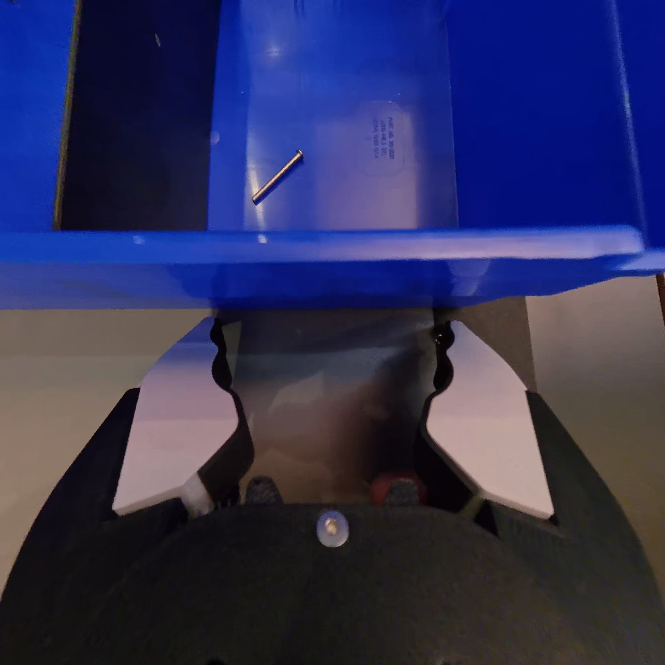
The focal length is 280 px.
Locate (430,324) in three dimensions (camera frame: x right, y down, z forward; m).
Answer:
(0.050, -0.004, 0.142)

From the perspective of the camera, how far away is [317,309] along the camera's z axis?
0.467 feet

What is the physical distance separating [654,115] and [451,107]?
115 millimetres

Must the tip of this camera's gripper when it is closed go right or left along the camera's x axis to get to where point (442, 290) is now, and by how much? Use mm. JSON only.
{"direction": "right", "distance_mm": 27}

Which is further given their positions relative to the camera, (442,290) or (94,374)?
(94,374)

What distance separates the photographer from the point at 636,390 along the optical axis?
139 millimetres

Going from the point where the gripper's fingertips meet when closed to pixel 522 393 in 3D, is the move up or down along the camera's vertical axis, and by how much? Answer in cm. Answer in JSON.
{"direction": "down", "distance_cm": 2.6}

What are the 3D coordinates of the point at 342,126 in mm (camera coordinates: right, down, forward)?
(5, -112, 151)

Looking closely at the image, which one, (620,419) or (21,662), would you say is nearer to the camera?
(21,662)

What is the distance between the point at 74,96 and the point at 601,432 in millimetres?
233

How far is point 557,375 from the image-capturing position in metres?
0.139

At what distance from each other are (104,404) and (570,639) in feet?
0.572

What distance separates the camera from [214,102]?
0.499ft

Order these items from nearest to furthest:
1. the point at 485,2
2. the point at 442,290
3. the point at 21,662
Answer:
1. the point at 21,662
2. the point at 442,290
3. the point at 485,2

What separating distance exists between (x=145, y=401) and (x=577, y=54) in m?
0.160

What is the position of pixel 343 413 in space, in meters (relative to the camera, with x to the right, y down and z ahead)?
(0.005, 0.040, 0.137)

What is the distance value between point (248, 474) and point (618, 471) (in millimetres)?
177

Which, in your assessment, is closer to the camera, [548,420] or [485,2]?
[548,420]

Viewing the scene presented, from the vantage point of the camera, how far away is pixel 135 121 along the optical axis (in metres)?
0.091

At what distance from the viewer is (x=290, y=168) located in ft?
0.482

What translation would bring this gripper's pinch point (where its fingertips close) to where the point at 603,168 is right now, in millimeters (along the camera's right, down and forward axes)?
(71, -36, -71)

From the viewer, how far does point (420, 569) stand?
45 millimetres

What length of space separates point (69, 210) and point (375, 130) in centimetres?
14.5

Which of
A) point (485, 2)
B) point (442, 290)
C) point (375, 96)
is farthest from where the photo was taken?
point (375, 96)

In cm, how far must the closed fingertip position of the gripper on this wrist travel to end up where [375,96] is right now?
12.4

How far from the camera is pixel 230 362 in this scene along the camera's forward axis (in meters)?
0.139

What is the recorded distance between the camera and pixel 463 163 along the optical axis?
0.140m
